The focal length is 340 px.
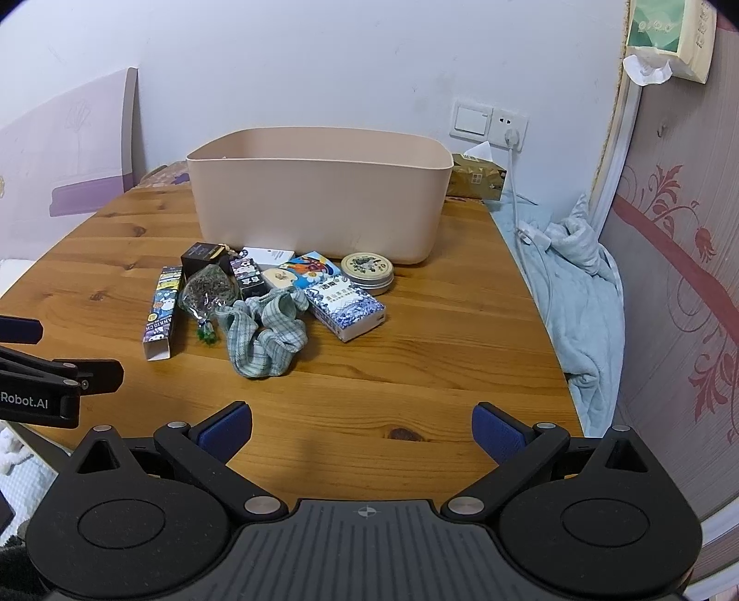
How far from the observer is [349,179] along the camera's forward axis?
303 millimetres

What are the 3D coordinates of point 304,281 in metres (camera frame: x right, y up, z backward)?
(-0.058, 0.040, -0.310)

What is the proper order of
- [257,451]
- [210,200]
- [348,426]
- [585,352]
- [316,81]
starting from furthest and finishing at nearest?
[316,81] > [585,352] > [210,200] > [348,426] > [257,451]

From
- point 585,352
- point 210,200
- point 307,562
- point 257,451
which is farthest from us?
point 585,352

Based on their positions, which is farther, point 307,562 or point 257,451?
point 257,451

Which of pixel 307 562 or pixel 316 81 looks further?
pixel 316 81

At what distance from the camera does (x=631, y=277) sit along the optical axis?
0.583 m

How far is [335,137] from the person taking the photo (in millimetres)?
454

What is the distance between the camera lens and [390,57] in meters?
0.564

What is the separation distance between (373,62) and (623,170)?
0.624 metres

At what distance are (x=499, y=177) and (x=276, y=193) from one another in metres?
0.448

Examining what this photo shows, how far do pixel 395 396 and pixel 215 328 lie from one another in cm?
16.7

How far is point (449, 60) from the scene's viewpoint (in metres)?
0.556

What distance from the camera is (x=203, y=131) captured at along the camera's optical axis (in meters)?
0.685

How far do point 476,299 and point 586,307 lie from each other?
0.296 meters

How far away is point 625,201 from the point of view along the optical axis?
59.5 cm

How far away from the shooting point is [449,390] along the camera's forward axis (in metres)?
0.257

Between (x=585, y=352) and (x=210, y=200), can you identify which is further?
(x=585, y=352)

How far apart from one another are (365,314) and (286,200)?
145mm

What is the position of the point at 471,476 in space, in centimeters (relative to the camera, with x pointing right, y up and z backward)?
(6.7, -9.8, -20.2)

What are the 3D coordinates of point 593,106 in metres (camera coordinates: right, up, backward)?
(0.530, 0.513, -0.556)

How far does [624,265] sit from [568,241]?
21.0cm

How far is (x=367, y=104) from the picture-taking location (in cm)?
64.2
